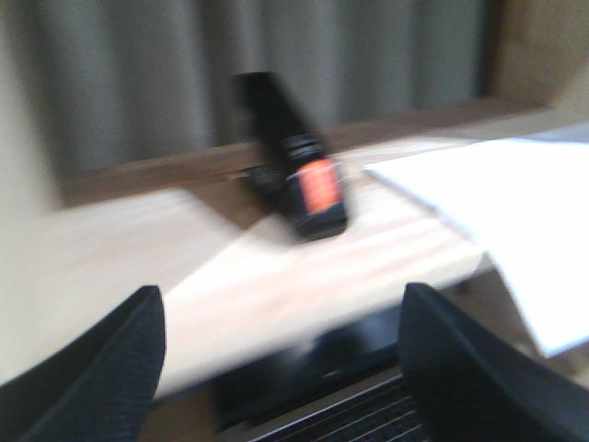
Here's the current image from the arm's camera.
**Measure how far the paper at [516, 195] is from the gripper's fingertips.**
~276 millimetres

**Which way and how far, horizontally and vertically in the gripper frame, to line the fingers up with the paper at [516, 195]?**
176 millimetres right / 47 millimetres down

